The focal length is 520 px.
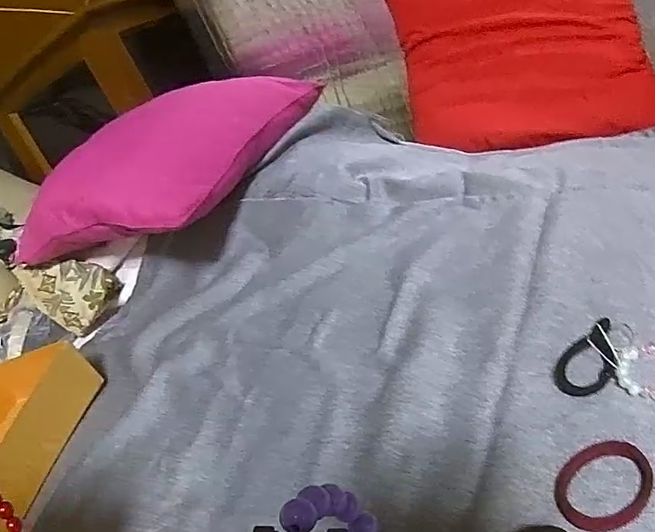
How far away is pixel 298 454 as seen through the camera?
0.32m

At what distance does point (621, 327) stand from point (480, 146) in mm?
462

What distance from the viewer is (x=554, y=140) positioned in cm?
67.1

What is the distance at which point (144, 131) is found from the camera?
2.172 feet

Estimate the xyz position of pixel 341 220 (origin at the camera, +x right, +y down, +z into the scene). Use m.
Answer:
(0.015, -0.052, 0.587)

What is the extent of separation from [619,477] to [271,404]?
24.4 cm

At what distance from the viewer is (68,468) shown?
39.8 cm

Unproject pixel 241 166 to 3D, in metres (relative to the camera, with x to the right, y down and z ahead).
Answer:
(-0.102, -0.125, 0.625)

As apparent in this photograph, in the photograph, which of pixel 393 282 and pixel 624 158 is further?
pixel 624 158

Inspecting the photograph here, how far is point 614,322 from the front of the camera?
0.31 metres

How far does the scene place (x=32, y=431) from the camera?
0.41 meters

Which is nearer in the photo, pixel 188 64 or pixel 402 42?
pixel 402 42

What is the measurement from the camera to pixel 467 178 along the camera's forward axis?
0.57 metres

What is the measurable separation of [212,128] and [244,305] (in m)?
0.26

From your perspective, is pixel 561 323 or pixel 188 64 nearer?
pixel 561 323

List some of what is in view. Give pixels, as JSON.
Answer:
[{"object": "maroon ring", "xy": [604, 486]}, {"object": "black hair tie", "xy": [585, 360]}, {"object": "purple bead bracelet", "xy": [334, 511]}, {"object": "box", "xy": [4, 419]}]

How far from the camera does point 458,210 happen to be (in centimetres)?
52.3

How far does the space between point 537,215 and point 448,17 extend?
1.581ft
